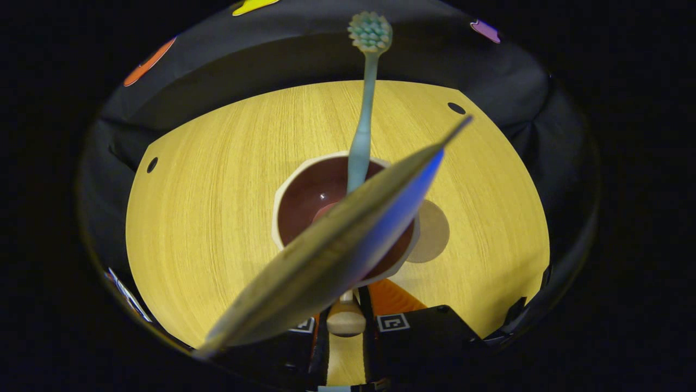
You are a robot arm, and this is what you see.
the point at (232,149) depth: 27.2 cm
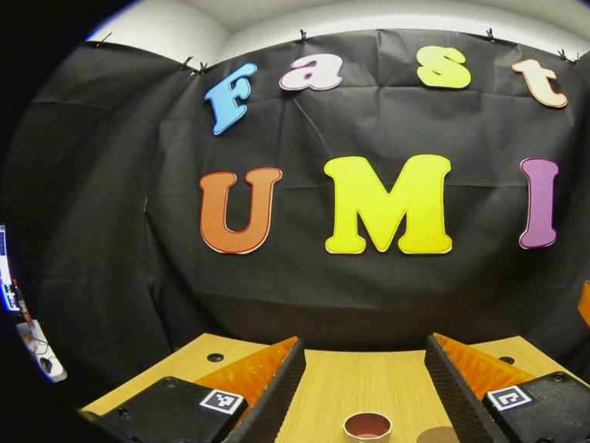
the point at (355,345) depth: 54.4 cm
